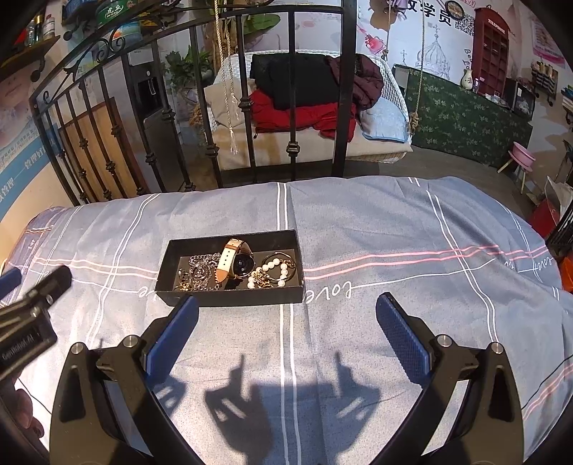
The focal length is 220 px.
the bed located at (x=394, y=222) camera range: 352 millimeters.
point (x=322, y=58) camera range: 991 millimeters.
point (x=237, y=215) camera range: 388 millimeters.
